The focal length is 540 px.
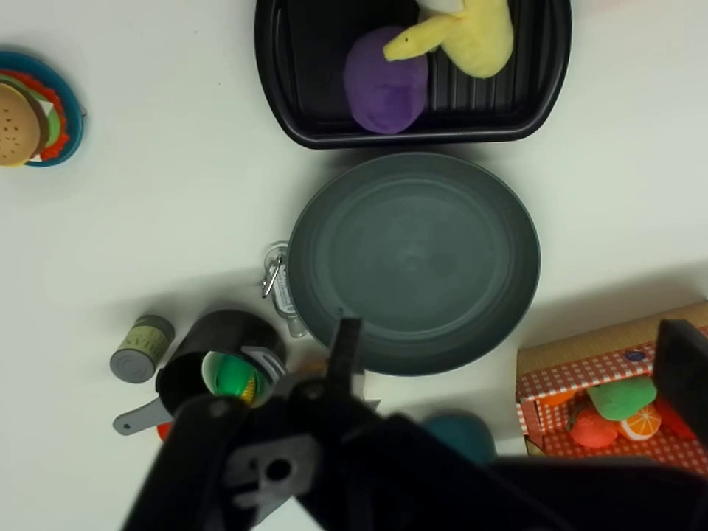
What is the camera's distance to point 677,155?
1.638 feet

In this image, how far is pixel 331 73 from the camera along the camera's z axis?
47.8 cm

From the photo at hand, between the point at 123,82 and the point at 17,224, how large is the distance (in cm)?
18.8

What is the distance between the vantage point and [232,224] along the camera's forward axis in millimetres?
550

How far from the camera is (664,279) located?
22.26 inches

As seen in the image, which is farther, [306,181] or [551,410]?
[551,410]

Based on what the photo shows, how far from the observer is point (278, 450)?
115 millimetres

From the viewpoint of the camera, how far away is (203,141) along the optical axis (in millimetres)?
511

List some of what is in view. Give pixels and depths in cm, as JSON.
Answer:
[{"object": "black tray", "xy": [319, 82], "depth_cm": 48.2}]

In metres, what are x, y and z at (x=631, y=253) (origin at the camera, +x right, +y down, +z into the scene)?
(0.295, -0.013, 0.552)

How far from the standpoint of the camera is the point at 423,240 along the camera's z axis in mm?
553

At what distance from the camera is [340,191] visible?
517mm

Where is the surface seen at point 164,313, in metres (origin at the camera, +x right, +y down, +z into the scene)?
(-0.202, 0.052, 0.604)

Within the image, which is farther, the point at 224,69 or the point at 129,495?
the point at 129,495

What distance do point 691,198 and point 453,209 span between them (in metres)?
0.242

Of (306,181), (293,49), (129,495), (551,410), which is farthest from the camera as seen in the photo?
(129,495)

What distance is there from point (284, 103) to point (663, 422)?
0.546 m

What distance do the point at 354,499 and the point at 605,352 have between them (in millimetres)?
529
